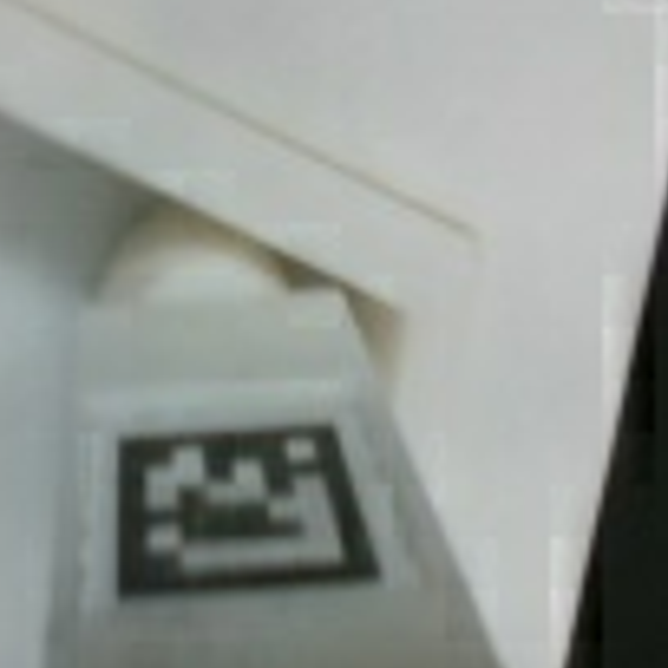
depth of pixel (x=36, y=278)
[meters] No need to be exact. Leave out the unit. 0.14
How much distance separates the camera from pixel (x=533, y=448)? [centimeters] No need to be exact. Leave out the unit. 13
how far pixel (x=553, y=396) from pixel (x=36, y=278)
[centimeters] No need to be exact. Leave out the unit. 7
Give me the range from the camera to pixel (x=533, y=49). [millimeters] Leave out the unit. 121
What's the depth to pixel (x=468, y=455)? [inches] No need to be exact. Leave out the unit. 5
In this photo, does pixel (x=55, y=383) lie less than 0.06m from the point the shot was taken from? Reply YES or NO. NO
